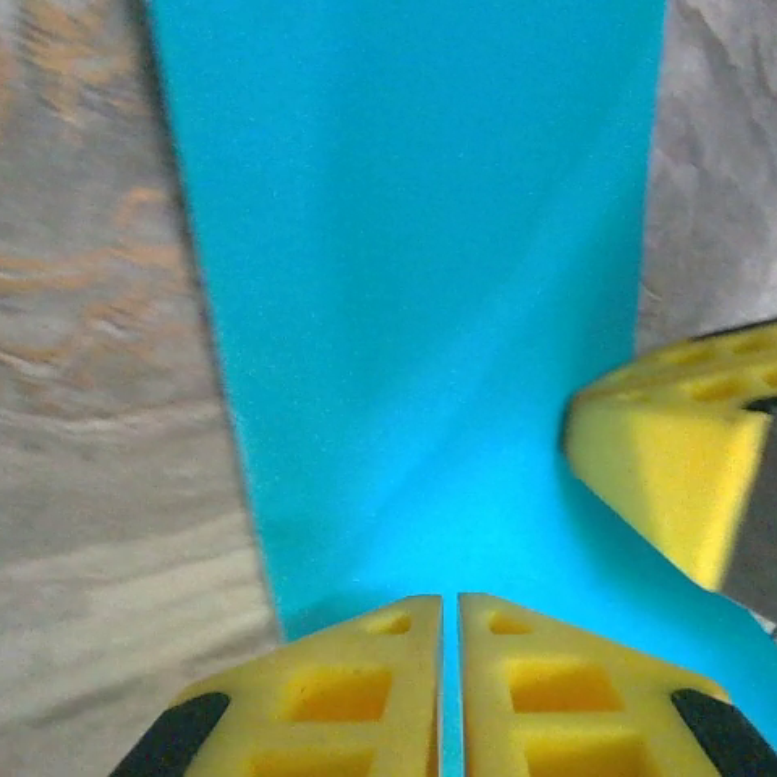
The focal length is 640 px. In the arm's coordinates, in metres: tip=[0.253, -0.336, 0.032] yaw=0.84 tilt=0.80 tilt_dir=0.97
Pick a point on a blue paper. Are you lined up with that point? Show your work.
Blue paper: pixel (431, 292)
Going straight down, the gripper lands at: (372, 577)
Offset right in the picture ≈ 0.013 m
Offset up in the picture ≈ 0.045 m
Picture right, in the arm's axes = (cos(yaw), sin(yaw)) = (cos(0.84), sin(0.84)) = (0.667, 0.745)
Picture up, in the arm's axes = (-sin(yaw), cos(yaw)) = (-0.745, 0.667)
Move = offset right × picture right + offset up × picture up = 0.013 × (0.667, 0.745) + 0.045 × (-0.745, 0.667) = (-0.025, 0.040) m
Goal = tip + move = (0.253, -0.336) + (-0.025, 0.040) = (0.228, -0.296) m
Distance to move = √((-0.025)² + 0.040²) = 0.047 m
Lined up (within 0.02 m)? 0.047 ≥ 0.02, so no
